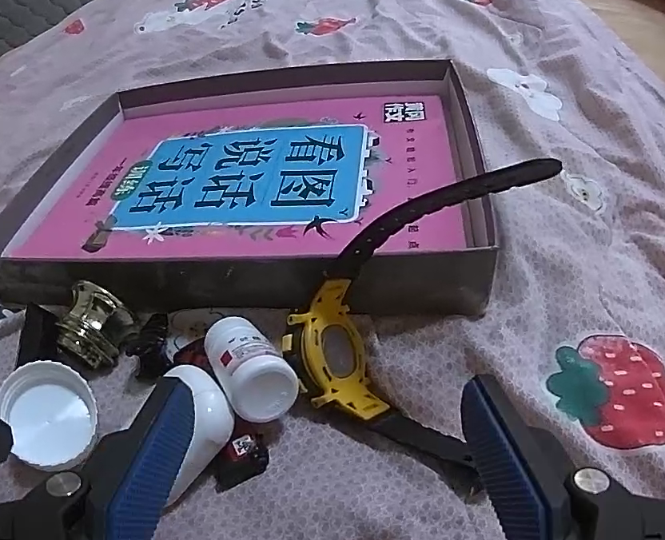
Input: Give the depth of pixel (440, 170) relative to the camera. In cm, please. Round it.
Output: approximately 29 centimetres
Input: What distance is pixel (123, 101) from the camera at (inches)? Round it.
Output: approximately 16 inches
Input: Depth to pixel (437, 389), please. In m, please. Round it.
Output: approximately 0.20 metres
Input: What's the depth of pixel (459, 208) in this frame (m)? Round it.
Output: approximately 0.26 metres
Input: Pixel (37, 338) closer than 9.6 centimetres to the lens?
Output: nope
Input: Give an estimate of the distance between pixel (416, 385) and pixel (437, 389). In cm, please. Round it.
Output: approximately 1 centimetre
